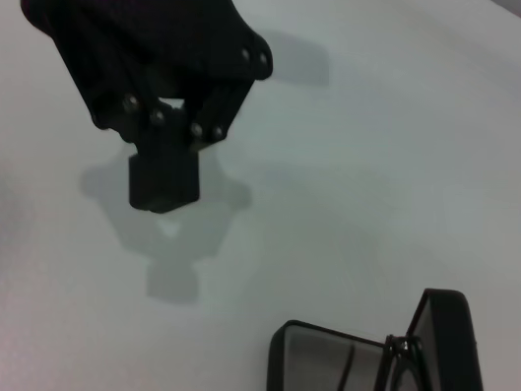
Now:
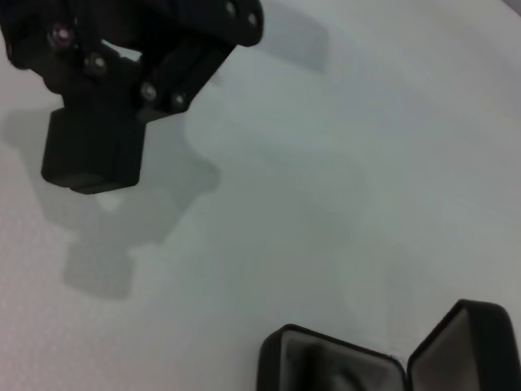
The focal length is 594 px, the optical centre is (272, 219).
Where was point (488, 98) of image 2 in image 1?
[491, 99]
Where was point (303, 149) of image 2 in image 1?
[307, 168]
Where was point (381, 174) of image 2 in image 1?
[383, 183]
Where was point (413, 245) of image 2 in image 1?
[416, 245]
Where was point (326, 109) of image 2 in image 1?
[327, 129]
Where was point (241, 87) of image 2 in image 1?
[246, 119]
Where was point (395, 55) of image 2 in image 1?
[393, 70]
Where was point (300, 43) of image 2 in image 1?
[300, 72]
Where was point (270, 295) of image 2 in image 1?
[281, 300]
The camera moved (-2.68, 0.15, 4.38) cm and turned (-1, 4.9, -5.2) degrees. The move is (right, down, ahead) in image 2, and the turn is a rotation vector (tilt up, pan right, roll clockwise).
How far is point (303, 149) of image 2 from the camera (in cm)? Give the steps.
In image 1: (307, 168)
Lens distortion: small
Corrected for the turn = (307, 168) rotated by (1, -4.9, 5.2) degrees = (261, 159)
Shift in x = 261 − 303 = -42 px
Pixels from centre = 261 − 272 = -11 px
Depth = (focal length × move right − pixels from centre × move ahead) / shift = (594 × (-2.68) − (-11) × 4.38) / (-42) = (-1591.92 − (-48.18)) / (-42) = -1543.74 / (-42) = 36.8 cm
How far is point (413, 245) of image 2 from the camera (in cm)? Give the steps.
In image 1: (416, 245)
Lens distortion: small
Corrected for the turn = (416, 245) rotated by (1, -4.9, 5.2) degrees = (361, 245)
Shift in x = 361 − 413 = -52 px
Pixels from centre = 361 − 272 = 89 px
Depth = (focal length × move right − pixels from centre × move ahead) / shift = (594 × (-2.68) − 89 × 4.38) / (-52) = (-1591.92 − 389.82) / (-52) = -1981.74 / (-52) = 38.1 cm
